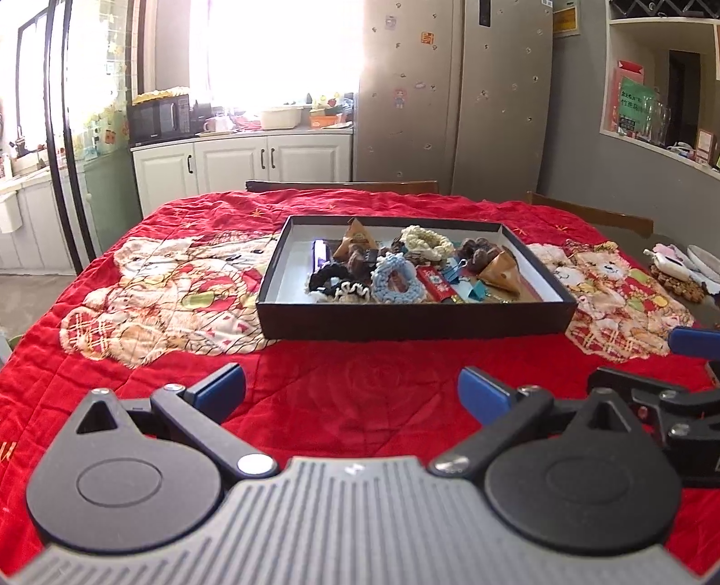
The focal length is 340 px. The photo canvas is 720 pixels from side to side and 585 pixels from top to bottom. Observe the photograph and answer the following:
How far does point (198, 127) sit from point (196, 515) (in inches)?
82.75

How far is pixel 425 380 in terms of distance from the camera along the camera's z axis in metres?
0.266

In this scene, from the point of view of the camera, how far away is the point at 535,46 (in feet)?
3.543

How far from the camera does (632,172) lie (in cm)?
88.2

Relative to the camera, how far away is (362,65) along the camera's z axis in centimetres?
116.1

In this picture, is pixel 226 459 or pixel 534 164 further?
pixel 534 164

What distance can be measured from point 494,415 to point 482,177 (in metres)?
1.536

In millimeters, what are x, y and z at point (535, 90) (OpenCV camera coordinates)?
(824, -933, 1204)

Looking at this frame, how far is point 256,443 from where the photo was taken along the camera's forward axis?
0.680ft

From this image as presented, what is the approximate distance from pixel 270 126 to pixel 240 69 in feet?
2.031

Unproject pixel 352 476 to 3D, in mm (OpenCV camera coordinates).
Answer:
(-1, 35, 57)

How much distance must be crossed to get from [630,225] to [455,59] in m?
0.972

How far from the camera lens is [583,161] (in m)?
1.156

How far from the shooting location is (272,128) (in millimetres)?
1680

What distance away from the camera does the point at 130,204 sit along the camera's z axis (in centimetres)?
178.6

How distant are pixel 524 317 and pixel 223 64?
2355mm

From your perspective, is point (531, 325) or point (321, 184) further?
point (321, 184)

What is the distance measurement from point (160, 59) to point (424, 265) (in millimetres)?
2421

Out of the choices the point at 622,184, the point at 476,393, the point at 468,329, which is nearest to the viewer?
the point at 476,393

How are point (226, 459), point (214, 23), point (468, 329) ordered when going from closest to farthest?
1. point (226, 459)
2. point (468, 329)
3. point (214, 23)

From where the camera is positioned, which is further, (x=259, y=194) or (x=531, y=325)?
(x=259, y=194)

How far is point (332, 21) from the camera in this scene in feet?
5.317

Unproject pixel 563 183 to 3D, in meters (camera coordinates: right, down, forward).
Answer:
(0.967, -0.514, 1.331)
